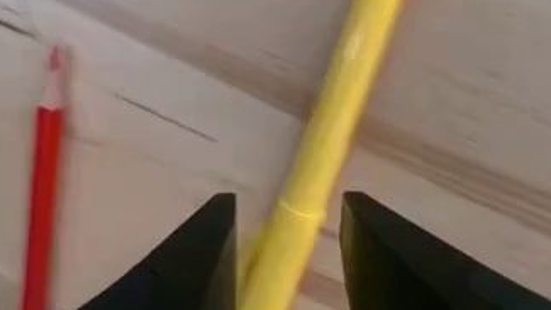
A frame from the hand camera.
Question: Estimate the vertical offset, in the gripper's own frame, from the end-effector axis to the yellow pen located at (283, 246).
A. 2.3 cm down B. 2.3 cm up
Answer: A

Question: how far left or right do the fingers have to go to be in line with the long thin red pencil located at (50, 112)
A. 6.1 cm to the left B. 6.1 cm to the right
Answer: A

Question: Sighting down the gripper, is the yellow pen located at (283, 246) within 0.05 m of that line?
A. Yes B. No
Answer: A

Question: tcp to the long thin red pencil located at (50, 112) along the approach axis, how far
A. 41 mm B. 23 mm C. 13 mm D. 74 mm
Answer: A

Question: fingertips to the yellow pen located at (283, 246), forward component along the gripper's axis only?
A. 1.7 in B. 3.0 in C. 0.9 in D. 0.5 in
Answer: C

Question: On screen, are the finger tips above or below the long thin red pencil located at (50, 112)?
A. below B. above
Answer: A

